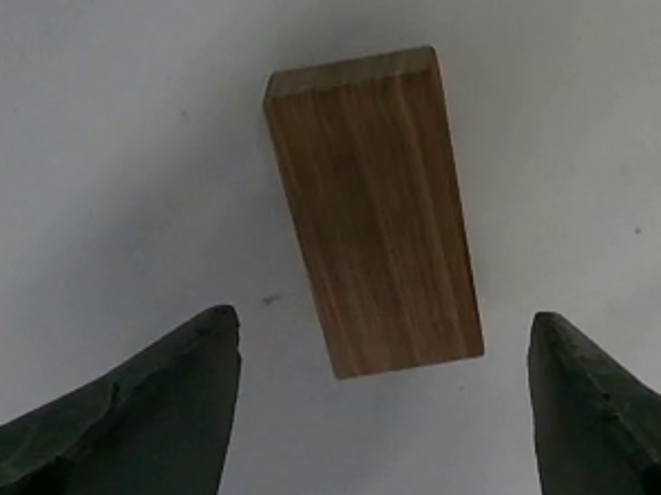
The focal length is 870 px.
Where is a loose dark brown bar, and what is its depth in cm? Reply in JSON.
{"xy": [374, 211], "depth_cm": 15.2}
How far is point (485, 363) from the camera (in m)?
0.187
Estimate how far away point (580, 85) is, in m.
0.157
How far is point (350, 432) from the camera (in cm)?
19.5
